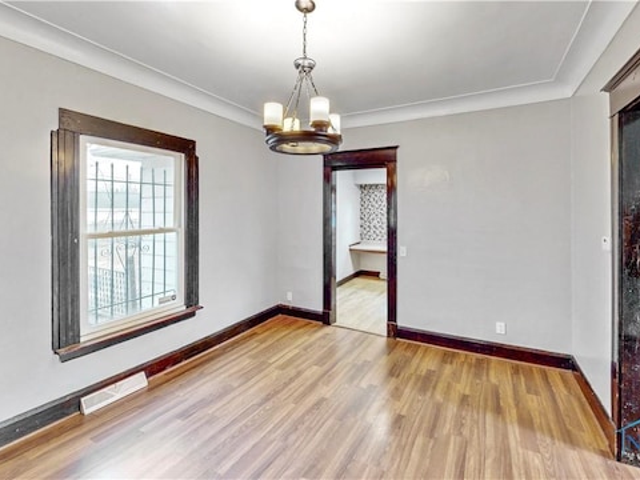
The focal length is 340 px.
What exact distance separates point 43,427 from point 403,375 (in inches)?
110

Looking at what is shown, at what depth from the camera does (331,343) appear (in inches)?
155

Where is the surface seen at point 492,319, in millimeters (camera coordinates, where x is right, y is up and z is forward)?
(1843, -841, 3479)

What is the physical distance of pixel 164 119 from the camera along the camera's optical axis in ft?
10.6

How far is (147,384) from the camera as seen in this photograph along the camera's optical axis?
303cm

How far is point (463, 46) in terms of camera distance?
2.43m

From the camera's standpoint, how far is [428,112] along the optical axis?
3719 mm

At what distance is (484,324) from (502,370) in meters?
0.49

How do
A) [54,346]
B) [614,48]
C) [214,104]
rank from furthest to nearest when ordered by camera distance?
[214,104] > [54,346] > [614,48]

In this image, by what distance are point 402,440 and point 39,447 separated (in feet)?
7.71

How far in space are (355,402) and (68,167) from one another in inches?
110

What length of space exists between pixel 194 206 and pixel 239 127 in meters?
1.21

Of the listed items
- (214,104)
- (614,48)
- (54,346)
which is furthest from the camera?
(214,104)

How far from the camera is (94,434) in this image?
2.38 m

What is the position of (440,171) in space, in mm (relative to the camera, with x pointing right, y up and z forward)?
(1368, 773, 3714)

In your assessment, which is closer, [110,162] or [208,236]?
[110,162]

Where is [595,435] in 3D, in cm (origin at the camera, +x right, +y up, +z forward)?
(185, -131, 216)

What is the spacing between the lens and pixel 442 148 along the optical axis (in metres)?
3.69

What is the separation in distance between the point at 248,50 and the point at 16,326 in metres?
2.50

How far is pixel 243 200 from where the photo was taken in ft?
13.9

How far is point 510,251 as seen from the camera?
337cm

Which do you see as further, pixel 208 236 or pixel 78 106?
pixel 208 236

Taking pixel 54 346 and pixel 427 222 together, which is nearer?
pixel 54 346
